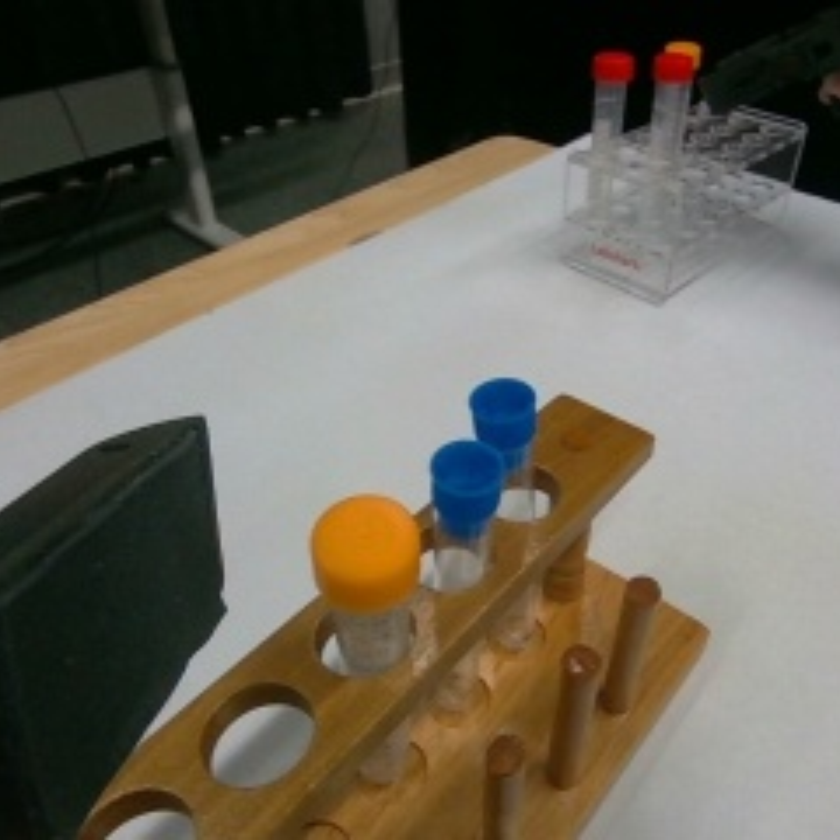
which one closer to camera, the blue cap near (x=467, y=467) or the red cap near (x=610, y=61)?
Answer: blue cap
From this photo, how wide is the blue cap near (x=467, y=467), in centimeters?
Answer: 1.5
